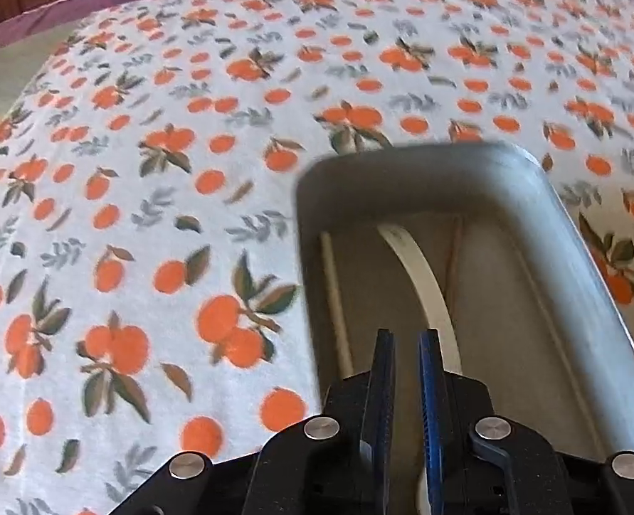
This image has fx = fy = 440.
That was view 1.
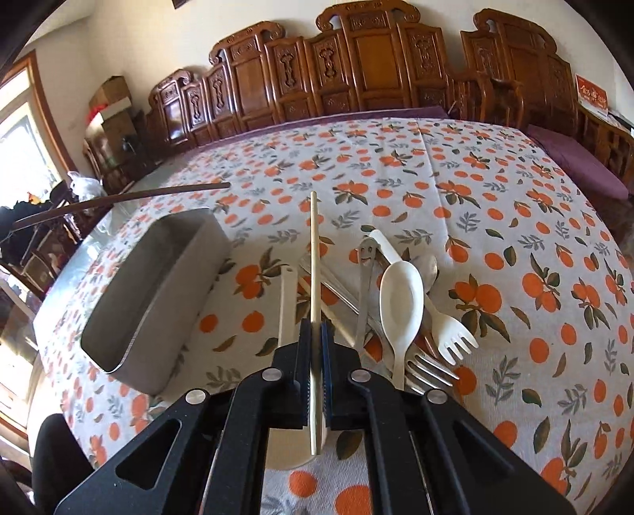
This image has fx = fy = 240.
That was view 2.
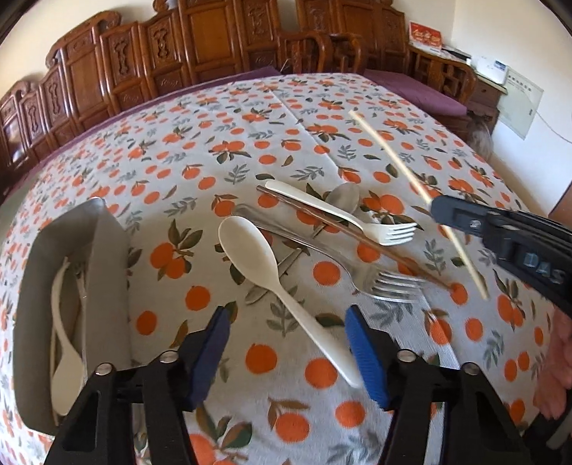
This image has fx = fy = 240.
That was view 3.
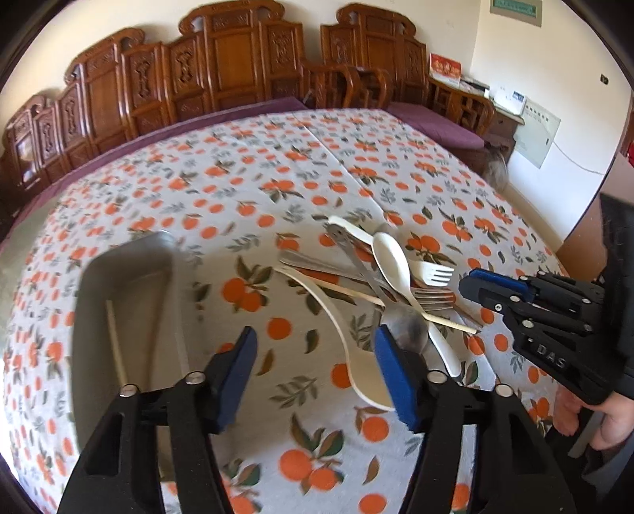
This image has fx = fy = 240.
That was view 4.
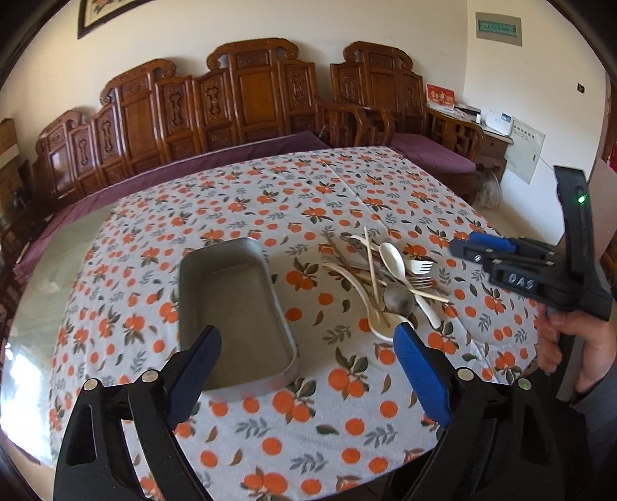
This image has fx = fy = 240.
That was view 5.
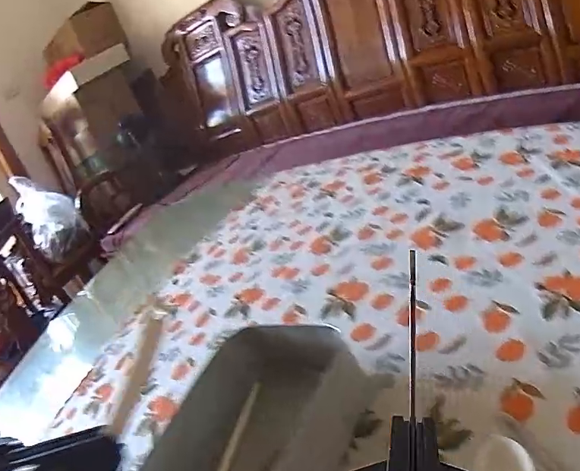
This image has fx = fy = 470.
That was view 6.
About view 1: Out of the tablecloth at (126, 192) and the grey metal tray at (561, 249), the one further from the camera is the tablecloth.
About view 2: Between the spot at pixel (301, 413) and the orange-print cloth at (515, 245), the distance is 247 mm.
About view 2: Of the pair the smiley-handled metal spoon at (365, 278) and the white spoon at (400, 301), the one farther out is the smiley-handled metal spoon.
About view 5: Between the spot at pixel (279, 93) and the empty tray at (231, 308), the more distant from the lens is the spot at pixel (279, 93).
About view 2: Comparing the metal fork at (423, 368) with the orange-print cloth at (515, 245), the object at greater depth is the orange-print cloth.
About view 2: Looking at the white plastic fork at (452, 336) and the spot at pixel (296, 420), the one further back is the white plastic fork at (452, 336).
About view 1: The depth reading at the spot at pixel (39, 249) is 263 mm.
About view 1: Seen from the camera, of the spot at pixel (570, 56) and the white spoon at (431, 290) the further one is the spot at pixel (570, 56).
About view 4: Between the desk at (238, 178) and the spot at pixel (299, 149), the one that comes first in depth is the desk at (238, 178).
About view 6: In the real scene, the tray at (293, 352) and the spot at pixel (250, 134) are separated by 1566 mm, point to point.
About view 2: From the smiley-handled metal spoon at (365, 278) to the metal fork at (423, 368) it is 92 mm.
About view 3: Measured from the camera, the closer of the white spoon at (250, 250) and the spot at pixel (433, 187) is the white spoon at (250, 250).
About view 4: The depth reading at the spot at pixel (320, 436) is 149 mm.
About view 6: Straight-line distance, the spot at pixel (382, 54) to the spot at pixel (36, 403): 1286 mm.
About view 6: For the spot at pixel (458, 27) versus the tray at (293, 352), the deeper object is the spot at pixel (458, 27).
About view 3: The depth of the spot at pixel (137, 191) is 258 mm.
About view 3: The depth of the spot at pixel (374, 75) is 900 mm.
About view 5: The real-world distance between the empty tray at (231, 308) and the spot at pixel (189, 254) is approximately 101 mm.
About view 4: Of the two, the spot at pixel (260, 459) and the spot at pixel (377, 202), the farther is the spot at pixel (377, 202).
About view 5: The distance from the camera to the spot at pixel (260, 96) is 1075 mm.
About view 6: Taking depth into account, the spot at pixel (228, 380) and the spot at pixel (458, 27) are 1196 mm apart.
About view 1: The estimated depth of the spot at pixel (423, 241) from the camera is 236 mm.
